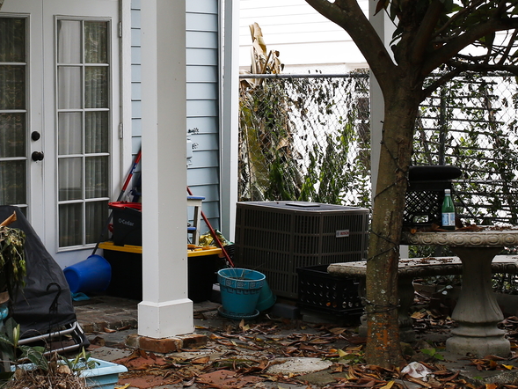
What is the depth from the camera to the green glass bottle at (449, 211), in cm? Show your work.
Opposite edges: (448, 188), (448, 228)
Physical size across the line of sight ≈ 24.1 cm
Size in pixels = 228 − 188 = 40 px
Focal length ≈ 1050 px
Distance from the camera = focal length × physical size ÷ size in pixels = 1050 × 24.1 ÷ 40 = 632.6 cm
